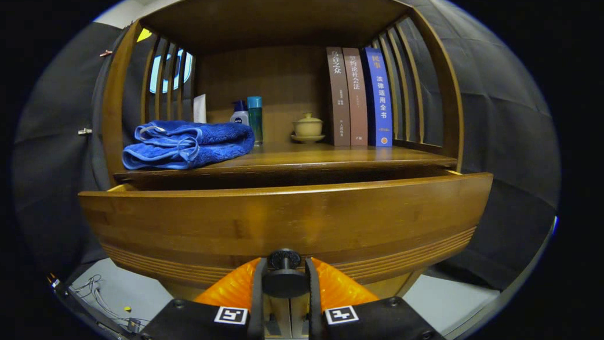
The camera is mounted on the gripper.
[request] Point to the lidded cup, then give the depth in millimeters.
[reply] (308, 126), 438 mm
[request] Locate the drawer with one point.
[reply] (284, 220)
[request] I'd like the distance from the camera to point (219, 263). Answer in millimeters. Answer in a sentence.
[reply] Its depth is about 132 mm.
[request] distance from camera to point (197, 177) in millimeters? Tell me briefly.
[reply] Depth: 196 mm.
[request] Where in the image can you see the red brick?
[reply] I can't spot any red brick.
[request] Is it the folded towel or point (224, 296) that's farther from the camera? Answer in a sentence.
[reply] The folded towel is further.
